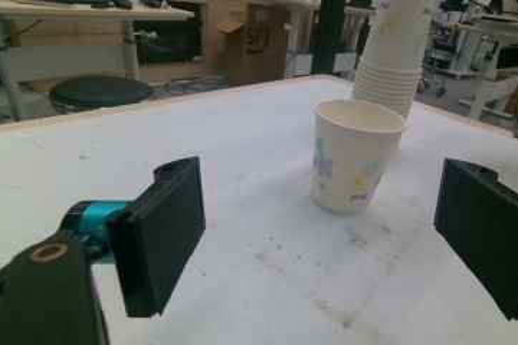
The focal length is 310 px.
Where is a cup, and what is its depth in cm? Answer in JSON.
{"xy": [351, 180], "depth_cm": 24.2}
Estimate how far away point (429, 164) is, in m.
0.375
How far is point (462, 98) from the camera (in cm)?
340.6
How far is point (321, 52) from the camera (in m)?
1.511
